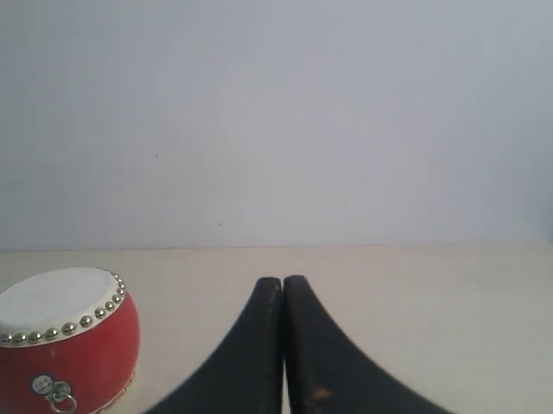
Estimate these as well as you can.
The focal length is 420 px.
- What depth would a depth sensor at the camera report for the surface at <476, 83>? Answer in inches. Just the number.
= 24.2
- What depth would a depth sensor at the camera report for the surface at <401, 183>? Answer in inches. Just the number.
= 26.3
- What depth would a depth sensor at the camera report for the surface at <193, 191>? Answer in inches. Just the number.
= 26.7
- What depth would a depth sensor at the camera report for the surface at <399, 341>? Answer in inches. Just the number.
= 18.6
- What depth would a depth sensor at the camera report for the surface at <393, 51>? Answer in inches. Just the number.
= 23.8
- What depth would a depth sensor at the camera report for the surface at <225, 205>? Answer in inches. Just the number.
= 27.0
